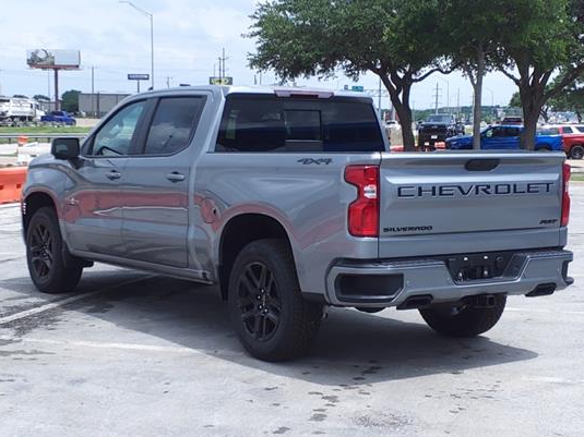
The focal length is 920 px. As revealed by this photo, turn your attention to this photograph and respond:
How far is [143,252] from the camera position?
7.94 meters

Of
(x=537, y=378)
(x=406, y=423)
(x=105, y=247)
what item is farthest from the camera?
(x=105, y=247)

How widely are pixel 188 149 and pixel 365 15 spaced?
36073mm

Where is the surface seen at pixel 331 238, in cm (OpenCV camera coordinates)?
(26, 13, 604)

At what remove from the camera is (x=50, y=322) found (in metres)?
8.20

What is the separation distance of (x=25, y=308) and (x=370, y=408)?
4319 millimetres

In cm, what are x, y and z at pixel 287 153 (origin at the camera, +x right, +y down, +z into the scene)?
(-3, -47, 657)

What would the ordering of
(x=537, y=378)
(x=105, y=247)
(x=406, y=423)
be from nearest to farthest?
(x=406, y=423)
(x=537, y=378)
(x=105, y=247)

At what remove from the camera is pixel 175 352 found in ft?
23.2

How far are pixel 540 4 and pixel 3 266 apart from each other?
25.0 meters

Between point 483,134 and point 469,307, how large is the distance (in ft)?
118

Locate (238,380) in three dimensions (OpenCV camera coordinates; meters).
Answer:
(-0.37, 1.12, 6.28)

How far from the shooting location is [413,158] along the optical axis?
5.94 meters

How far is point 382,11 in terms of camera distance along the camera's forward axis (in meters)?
42.0

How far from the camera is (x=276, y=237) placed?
6.89 meters

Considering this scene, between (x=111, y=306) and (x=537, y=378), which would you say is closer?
(x=537, y=378)

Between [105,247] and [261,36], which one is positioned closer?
[105,247]

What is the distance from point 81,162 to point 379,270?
3.97 m

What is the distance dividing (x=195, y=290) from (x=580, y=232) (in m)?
8.17

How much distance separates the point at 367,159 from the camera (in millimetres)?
5840

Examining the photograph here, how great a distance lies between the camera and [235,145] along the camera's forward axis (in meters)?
7.42

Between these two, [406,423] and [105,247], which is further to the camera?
[105,247]

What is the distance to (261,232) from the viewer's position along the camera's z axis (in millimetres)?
7032
